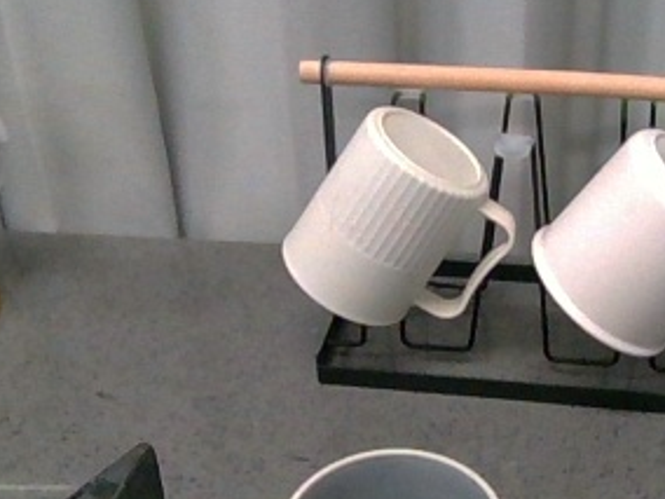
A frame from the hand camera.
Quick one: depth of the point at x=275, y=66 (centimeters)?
about 64.6 centimeters
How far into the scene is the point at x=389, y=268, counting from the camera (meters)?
about 0.496 meters
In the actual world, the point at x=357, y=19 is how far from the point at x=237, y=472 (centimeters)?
about 30.4 centimeters
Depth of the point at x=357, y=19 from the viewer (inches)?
about 24.6 inches
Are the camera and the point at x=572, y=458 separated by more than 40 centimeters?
yep
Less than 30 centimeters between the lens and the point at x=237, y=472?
nope
